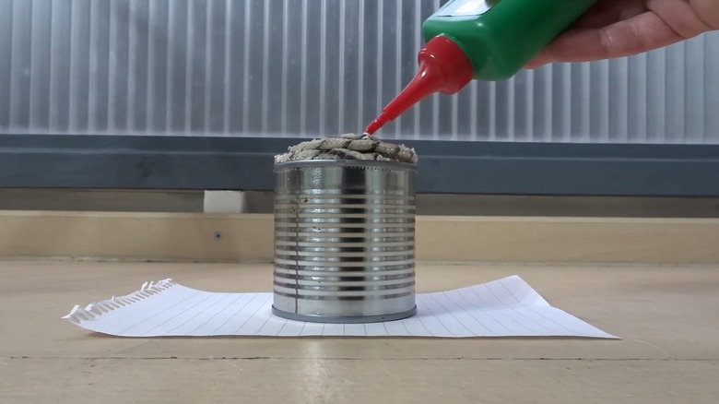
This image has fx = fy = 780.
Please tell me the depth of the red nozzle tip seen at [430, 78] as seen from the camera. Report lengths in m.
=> 0.426 metres, roughly.
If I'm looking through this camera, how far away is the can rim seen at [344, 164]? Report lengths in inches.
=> I'd estimate 15.7 inches.
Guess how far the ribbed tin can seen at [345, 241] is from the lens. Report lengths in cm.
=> 39.8 centimetres or so.
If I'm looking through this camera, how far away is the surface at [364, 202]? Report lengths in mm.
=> It's about 399 millimetres away.
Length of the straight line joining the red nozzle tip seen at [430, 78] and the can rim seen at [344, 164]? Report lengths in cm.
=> They're about 7.2 centimetres apart.
